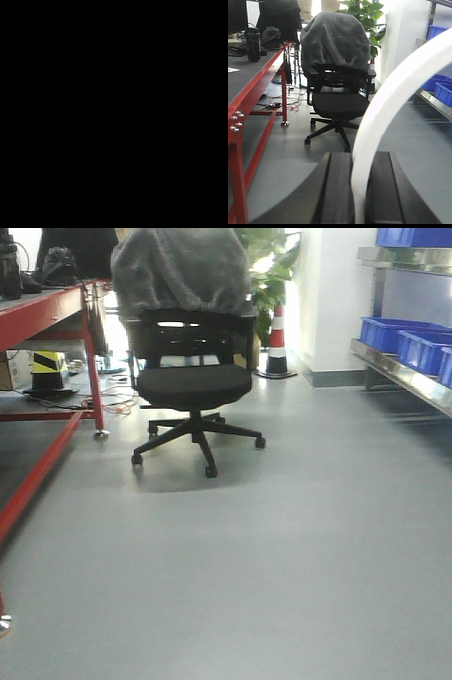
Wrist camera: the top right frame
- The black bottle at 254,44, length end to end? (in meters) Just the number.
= 0.209
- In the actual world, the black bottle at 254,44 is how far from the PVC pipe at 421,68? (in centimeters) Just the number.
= 156.9
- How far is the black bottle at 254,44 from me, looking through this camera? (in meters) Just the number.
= 1.461
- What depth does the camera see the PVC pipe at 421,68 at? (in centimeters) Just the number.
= 7.7
